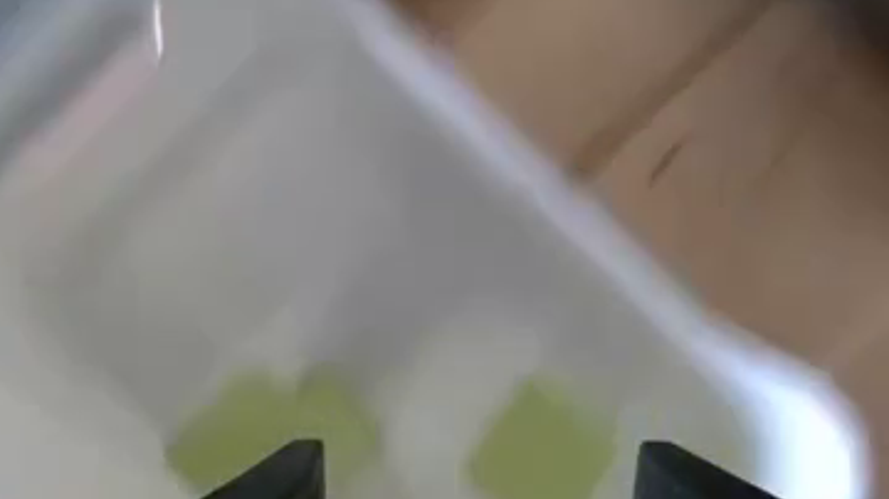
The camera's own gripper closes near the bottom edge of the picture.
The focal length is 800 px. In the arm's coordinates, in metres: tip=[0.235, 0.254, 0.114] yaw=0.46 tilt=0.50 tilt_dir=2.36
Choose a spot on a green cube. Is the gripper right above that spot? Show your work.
Green cube: pixel (544, 450)
Spot straight below the gripper: (528, 463)
Error right in the picture ≈ 0.004 m
Error up in the picture ≈ 0.004 m
Picture right, in the arm's axes = (cos(yaw), sin(yaw)) = (cos(0.46), sin(0.46)) = (0.896, 0.444)
Picture up, in the arm's axes = (-sin(yaw), cos(yaw)) = (-0.444, 0.896)
Move = error right × picture right + error up × picture up = 0.004 × (0.896, 0.444) + 0.004 × (-0.444, 0.896) = (0.002, 0.005) m
Target = tip + move = (0.235, 0.254) + (0.002, 0.005) = (0.237, 0.259) m
Length of the move = √(0.002² + 0.005²) = 0.005 m
Lined up (within 0.02 m)? 0.005 < 0.02, so yes
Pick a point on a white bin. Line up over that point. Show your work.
White bin: pixel (213, 196)
Spot straight below the gripper: (528, 463)
Error right in the picture ≈ -0.096 m
Error up in the picture ≈ 0.081 m
Picture right, in the arm's axes = (cos(yaw), sin(yaw)) = (cos(0.46), sin(0.46)) = (0.896, 0.444)
Picture up, in the arm's axes = (-sin(yaw), cos(yaw)) = (-0.444, 0.896)
Move = error right × picture right + error up × picture up = -0.096 × (0.896, 0.444) + 0.081 × (-0.444, 0.896) = (-0.122, 0.030) m
Target = tip + move = (0.235, 0.254) + (-0.122, 0.030) = (0.113, 0.284) m
Length of the move = √((-0.122)² + 0.030²) = 0.126 m
Lined up before moving (within 0.02 m)? 0.126 ≥ 0.02, so no
